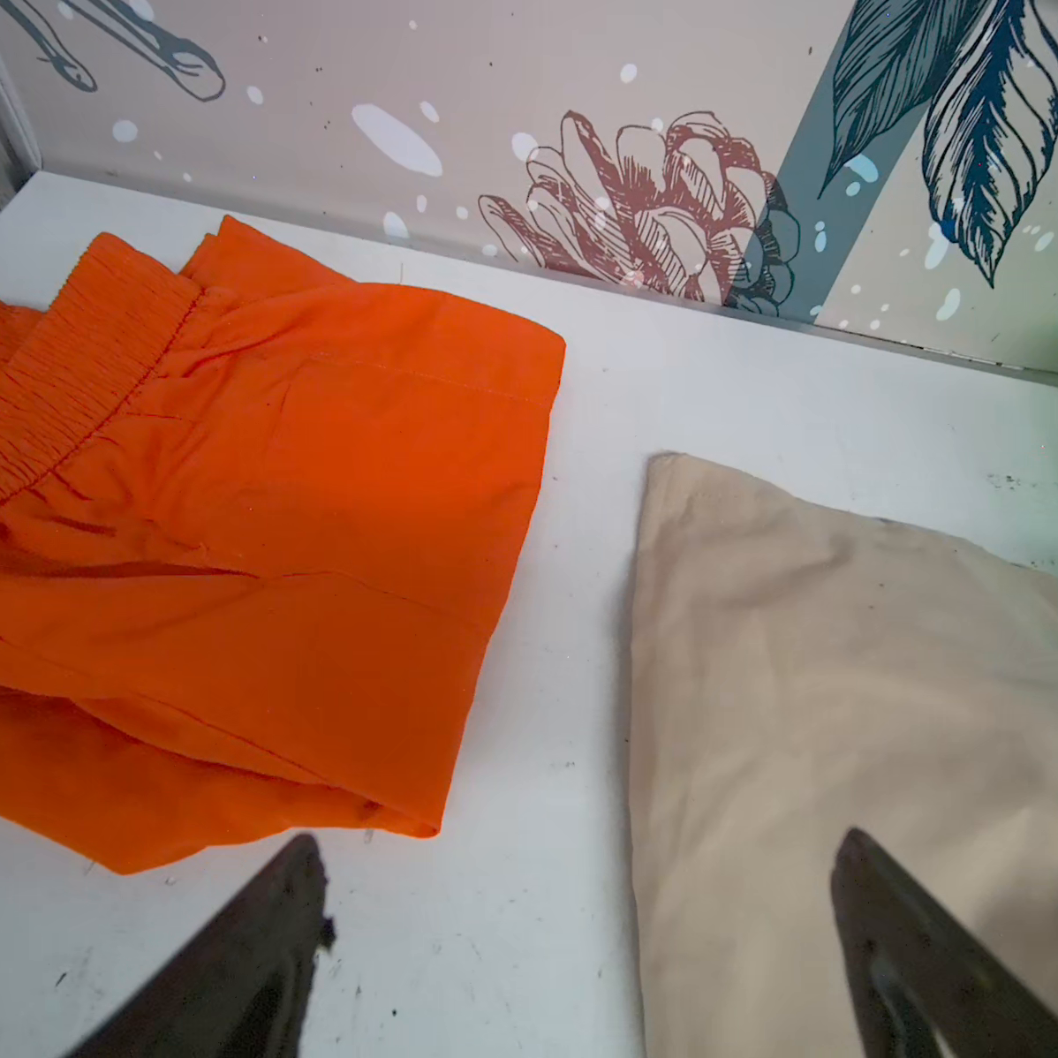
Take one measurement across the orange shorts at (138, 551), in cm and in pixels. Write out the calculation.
True size ≈ 31.1 cm
Edge pixels: (43, 833), (248, 229)
Apparent size = √((248 - 43)² + (833 - 229)²) = 638 px
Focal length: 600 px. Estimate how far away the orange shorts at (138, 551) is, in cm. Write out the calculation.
Depth = focal length · true size / apparent size = 600 · 31.1 / 638 = 29.2 cm
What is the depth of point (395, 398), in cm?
33.4
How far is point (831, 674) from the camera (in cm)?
30.1
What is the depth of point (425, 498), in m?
0.31
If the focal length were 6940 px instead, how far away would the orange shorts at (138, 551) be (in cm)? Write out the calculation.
Depth = focal length · true size / apparent size = 6940 · 31.1 / 638 = 338.3 cm
